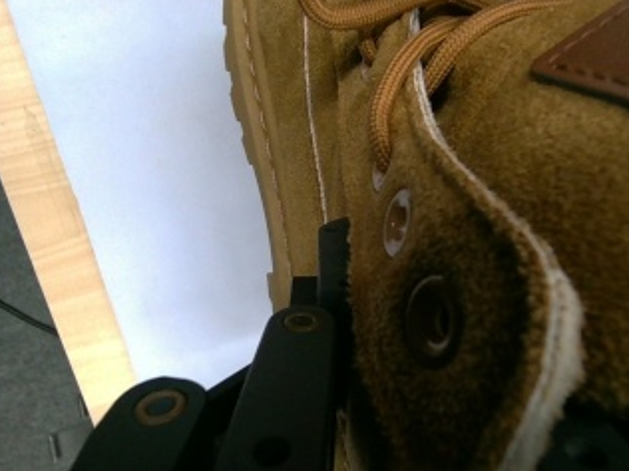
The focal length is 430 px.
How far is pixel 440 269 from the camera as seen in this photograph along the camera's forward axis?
0.06 meters

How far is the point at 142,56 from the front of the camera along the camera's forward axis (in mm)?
274

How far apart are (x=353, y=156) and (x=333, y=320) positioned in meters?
0.04

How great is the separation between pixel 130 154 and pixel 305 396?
10.17 inches

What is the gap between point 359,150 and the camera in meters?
0.10

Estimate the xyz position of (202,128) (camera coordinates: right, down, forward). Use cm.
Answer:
(-7.2, -7.0, 28.2)

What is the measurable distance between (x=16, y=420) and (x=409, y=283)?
3.765 feet

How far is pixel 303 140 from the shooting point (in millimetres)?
125

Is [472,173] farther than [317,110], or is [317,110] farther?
[317,110]

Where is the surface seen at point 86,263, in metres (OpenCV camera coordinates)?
(-0.154, 0.019, 0.297)

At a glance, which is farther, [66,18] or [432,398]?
[66,18]

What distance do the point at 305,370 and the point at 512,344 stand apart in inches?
1.24

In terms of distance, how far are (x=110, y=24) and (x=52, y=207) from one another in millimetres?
125

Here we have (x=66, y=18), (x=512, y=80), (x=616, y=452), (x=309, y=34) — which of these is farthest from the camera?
(x=66, y=18)

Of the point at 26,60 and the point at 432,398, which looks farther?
the point at 26,60

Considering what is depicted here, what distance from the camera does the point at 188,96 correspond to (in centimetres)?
27.9

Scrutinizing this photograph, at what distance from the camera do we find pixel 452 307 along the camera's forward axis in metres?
0.06

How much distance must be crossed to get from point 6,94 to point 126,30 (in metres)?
0.09

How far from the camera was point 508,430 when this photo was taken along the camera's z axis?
0.167 ft

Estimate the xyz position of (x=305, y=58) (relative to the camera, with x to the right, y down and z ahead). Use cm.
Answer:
(-0.2, -4.8, 11.7)

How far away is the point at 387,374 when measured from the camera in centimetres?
6.9

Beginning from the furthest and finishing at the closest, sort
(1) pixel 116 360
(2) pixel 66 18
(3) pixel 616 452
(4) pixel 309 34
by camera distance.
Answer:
1. (1) pixel 116 360
2. (2) pixel 66 18
3. (4) pixel 309 34
4. (3) pixel 616 452

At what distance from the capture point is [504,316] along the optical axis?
0.175ft
